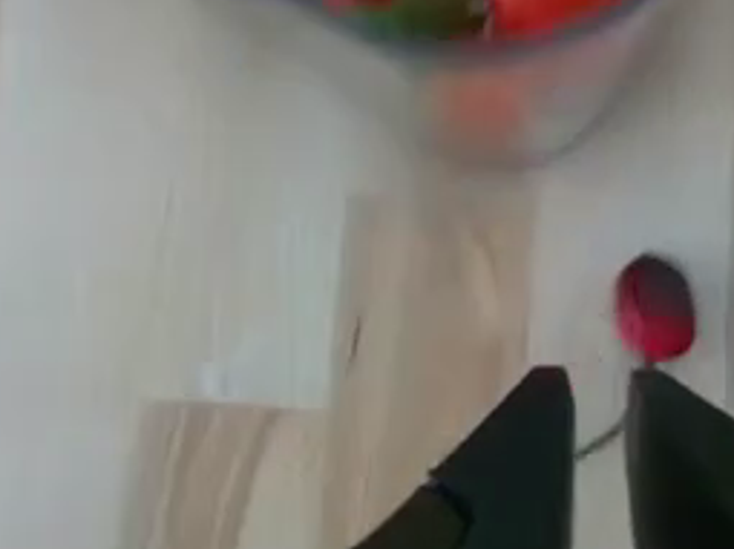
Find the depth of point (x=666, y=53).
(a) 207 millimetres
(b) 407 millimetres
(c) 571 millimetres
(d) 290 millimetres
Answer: (a) 207 millimetres
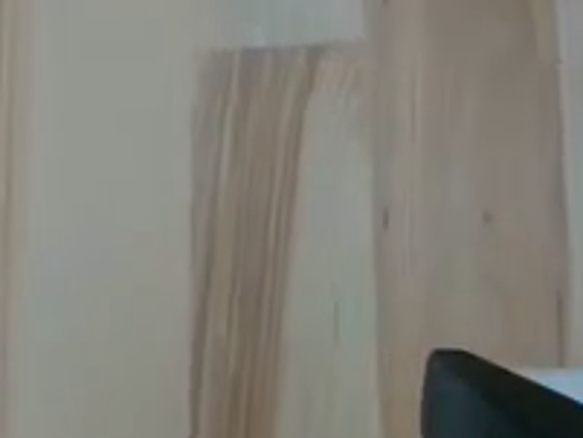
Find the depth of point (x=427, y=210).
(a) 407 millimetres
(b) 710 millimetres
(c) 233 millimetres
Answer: (c) 233 millimetres
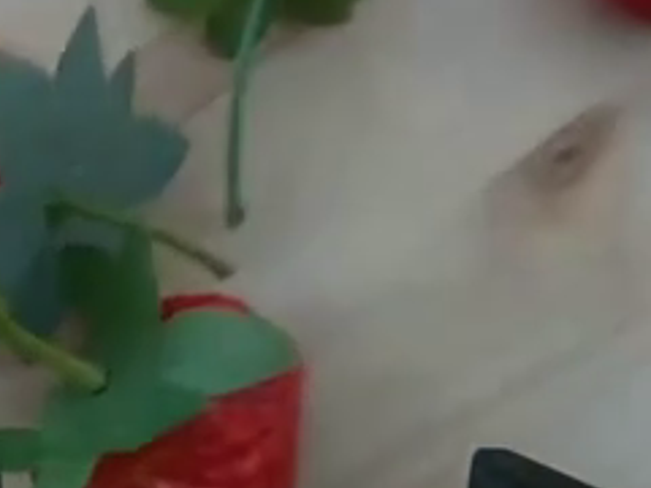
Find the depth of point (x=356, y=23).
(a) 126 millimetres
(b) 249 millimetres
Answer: (a) 126 millimetres
